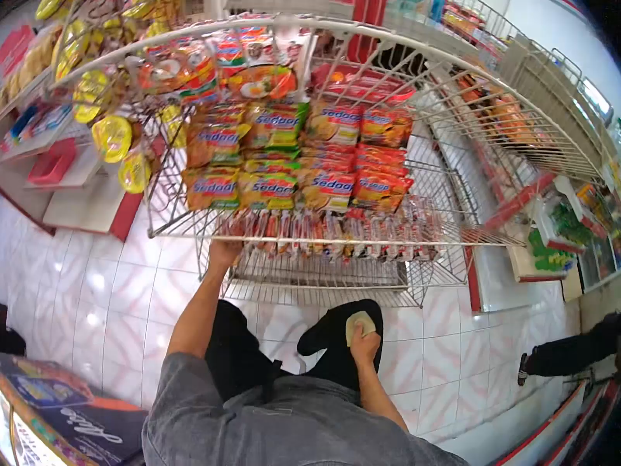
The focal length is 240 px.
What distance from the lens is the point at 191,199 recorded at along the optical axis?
494 mm

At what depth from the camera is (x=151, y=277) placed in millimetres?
1039

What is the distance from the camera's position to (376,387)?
0.46 meters

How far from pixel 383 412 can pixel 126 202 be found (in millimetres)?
1455

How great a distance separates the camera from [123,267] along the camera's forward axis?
3.261 feet

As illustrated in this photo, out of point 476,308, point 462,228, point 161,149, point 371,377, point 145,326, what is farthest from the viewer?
point 476,308

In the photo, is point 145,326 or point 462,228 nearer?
point 462,228

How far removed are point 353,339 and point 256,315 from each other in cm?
63.4

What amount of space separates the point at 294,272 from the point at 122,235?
101.3 centimetres

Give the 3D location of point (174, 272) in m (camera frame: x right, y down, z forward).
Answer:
(-0.708, 0.203, 1.092)

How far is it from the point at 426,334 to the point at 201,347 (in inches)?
45.19

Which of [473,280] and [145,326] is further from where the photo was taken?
[473,280]

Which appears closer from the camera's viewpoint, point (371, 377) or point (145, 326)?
point (371, 377)

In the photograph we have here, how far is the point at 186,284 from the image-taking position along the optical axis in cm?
108.4

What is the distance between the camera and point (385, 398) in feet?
1.42

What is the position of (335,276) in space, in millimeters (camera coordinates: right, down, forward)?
(124, 215, 1181)

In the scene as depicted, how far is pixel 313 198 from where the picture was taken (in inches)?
21.49

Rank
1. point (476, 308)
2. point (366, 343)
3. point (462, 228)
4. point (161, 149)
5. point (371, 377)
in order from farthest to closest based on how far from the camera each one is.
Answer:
point (476, 308) → point (462, 228) → point (366, 343) → point (371, 377) → point (161, 149)

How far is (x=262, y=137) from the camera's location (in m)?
0.50

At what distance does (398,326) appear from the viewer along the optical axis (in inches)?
42.17

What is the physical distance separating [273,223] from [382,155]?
1.360 ft

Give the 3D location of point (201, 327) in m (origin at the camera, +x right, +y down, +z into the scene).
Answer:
(-0.211, 0.185, 0.402)

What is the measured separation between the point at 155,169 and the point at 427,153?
1490 mm
